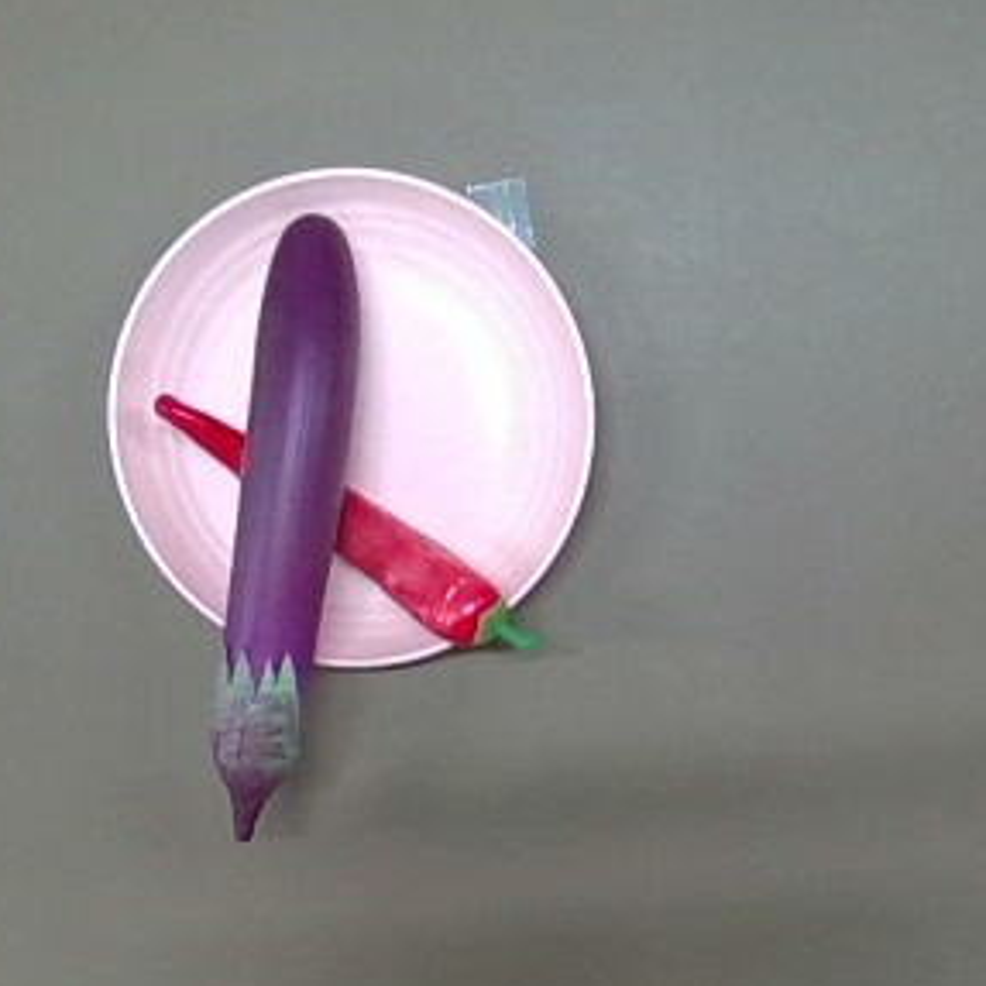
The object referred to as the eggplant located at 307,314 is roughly 249 millimetres long.
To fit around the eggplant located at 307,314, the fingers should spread 37 millimetres.
